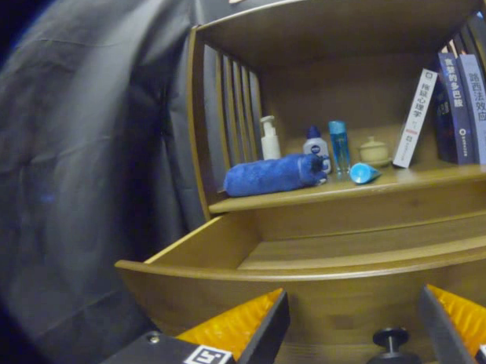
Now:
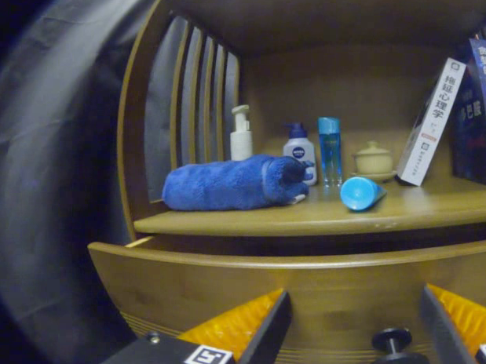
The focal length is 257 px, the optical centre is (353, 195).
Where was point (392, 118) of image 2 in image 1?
[386, 115]
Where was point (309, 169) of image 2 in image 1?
[325, 161]
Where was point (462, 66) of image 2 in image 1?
[434, 74]
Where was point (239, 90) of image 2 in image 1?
[260, 101]
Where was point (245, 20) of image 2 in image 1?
[261, 47]
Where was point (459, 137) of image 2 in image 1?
[438, 128]
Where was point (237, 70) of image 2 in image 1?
[257, 85]
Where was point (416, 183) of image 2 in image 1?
[405, 166]
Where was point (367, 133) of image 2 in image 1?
[367, 130]
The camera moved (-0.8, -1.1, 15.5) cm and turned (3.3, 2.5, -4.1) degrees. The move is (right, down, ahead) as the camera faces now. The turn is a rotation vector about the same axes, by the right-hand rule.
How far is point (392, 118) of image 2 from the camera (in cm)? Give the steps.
Match in image 1: (386, 115)
Lens distortion: too large to triangulate
Estimated depth ~ 54.5 cm
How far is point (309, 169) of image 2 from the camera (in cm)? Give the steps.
Match in image 1: (325, 161)
Lens distortion: too large to triangulate
Estimated depth ~ 50.4 cm
